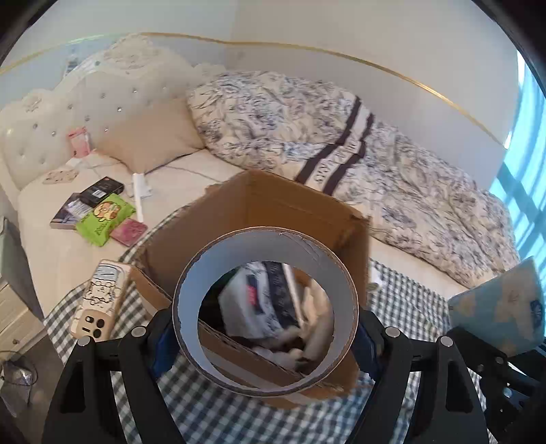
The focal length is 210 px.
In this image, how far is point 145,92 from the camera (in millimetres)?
777

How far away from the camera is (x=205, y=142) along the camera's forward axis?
2.414 ft

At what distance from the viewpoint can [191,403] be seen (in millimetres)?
190

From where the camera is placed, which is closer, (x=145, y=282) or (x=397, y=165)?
(x=145, y=282)

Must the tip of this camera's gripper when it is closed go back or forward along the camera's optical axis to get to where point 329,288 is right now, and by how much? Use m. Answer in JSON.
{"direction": "back", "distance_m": 0.028}

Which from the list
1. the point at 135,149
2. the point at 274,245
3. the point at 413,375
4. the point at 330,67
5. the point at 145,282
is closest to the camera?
the point at 274,245

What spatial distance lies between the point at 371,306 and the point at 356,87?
3.873 ft

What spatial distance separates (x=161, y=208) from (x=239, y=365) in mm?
423

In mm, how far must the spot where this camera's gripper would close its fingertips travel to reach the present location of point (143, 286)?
117

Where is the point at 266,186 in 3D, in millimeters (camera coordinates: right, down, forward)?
(1, -82, 362)

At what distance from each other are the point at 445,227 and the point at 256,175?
2.028 ft

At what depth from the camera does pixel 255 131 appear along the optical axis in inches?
27.27

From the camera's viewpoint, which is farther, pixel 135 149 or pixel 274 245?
pixel 135 149

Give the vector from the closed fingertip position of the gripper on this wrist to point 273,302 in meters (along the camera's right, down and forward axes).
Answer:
(0.011, 0.054, 0.132)

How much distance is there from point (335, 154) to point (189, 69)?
1.060 metres

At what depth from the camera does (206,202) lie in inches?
10.64

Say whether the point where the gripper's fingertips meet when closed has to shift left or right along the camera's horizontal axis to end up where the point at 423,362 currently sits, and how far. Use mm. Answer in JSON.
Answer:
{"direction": "right", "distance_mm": 60}

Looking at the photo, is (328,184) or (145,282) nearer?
(145,282)

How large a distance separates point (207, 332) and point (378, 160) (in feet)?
2.904

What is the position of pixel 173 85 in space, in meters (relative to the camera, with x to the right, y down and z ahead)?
(-0.524, -0.848, 0.896)

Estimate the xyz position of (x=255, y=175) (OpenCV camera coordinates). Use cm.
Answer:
(-1.6, -10.2, 35.5)

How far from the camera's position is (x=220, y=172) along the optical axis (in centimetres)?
64.5

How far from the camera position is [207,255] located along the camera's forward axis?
0.328 feet

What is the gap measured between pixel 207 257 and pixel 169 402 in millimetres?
238

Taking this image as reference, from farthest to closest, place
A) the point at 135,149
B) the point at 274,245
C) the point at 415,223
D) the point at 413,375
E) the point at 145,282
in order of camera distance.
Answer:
the point at 135,149
the point at 415,223
the point at 413,375
the point at 145,282
the point at 274,245

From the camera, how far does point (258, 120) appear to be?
69.1 cm

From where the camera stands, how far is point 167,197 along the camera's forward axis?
0.498 meters
